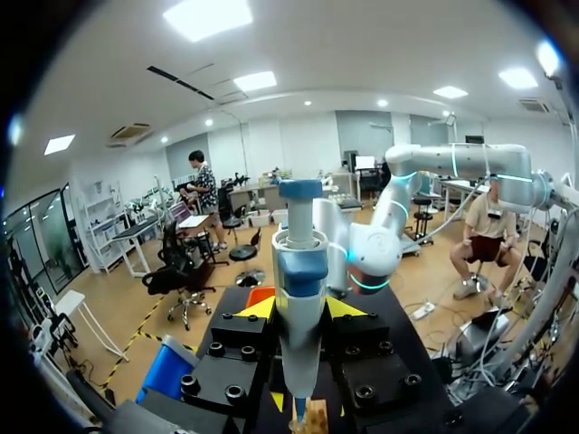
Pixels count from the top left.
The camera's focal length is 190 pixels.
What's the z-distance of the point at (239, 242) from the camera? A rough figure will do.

3.1 m

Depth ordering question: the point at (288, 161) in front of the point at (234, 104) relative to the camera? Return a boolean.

False

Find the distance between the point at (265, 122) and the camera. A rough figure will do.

4.4 m

